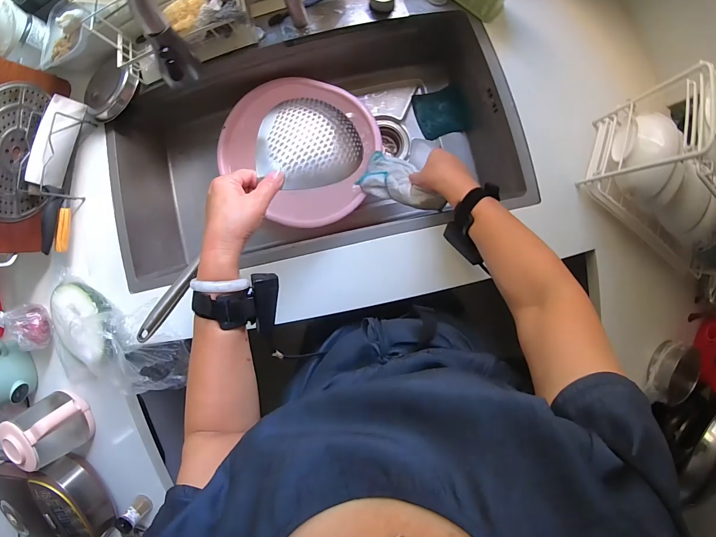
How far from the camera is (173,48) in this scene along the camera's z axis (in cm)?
29.8

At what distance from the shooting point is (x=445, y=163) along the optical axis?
503mm

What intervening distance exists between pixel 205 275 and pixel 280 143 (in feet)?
0.614

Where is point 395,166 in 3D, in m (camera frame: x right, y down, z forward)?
(0.070, -0.183, 0.641)

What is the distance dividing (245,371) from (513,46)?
0.708 m

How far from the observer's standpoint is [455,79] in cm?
68.4

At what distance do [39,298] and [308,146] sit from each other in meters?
0.710

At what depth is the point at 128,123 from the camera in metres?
0.585

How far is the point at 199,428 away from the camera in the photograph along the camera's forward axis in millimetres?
333

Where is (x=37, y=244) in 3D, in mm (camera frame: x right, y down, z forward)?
(-581, -37, 470)

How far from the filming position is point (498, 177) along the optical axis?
61.4 centimetres

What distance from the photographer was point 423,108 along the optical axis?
2.420 ft

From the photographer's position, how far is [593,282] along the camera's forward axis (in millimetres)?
584

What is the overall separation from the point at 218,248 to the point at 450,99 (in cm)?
61.5

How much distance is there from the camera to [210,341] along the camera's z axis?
34.4cm

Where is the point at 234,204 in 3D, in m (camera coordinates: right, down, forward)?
(-0.128, -0.067, 0.357)
